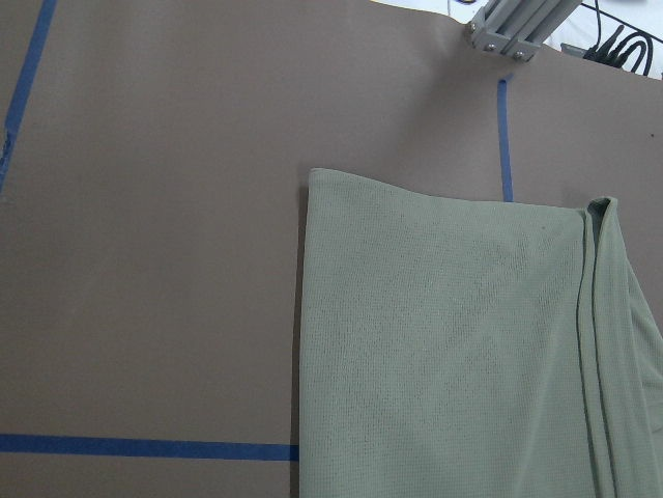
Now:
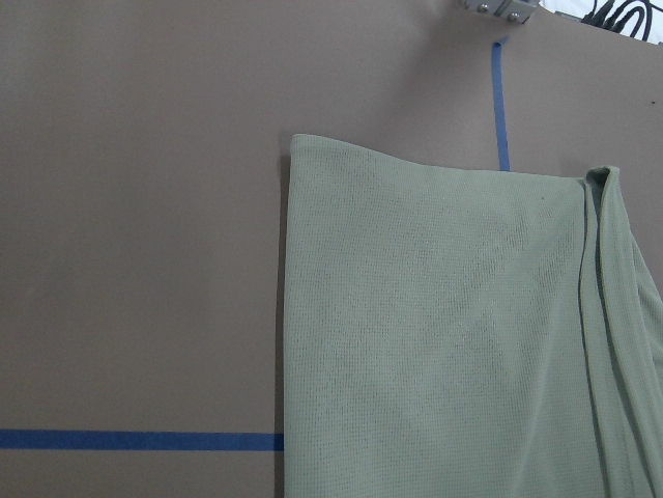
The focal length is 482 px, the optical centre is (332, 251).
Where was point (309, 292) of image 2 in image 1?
[324, 314]
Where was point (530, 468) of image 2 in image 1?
[527, 483]
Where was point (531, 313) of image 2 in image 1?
[531, 337]
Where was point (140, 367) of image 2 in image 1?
[170, 382]
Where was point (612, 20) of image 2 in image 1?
[616, 53]
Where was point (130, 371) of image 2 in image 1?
[161, 386]
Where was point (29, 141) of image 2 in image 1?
[74, 174]
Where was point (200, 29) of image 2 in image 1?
[227, 69]
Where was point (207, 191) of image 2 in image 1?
[233, 220]
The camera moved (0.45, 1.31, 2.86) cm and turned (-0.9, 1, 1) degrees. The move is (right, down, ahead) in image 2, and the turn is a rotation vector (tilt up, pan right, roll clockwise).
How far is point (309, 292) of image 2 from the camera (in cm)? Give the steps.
In image 1: (324, 314)
Lens distortion: small
Without the rotation = (324, 314) rotated by (0.9, -1, -1) degrees = (317, 307)
Disparity in y = 307 - 292 = 15 px
Pixels from centre = 307 - 251 = 56 px
Depth = (focal length · move down - pixels from centre · move ahead) / disparity = (482 · 1.31 - 56 · 2.86) / 15 = (631.42 - 160.16) / 15 = 471.26 / 15 = 31.4 cm
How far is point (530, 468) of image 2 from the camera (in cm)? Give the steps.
In image 1: (527, 483)
Lens distortion: small
Without the rotation = (527, 483) rotated by (0.9, -1, -1) degrees = (520, 469)
Disparity in x = 520 - 530 = -10 px
Pixels from centre = 520 - 332 = 188 px
Depth = (focal length · move right - pixels from centre · move ahead) / disparity = (482 · 0.45 - 188 · 2.86) / (-10) = (216.9 - 537.68) / (-10) = -320.78 / (-10) = 32.1 cm
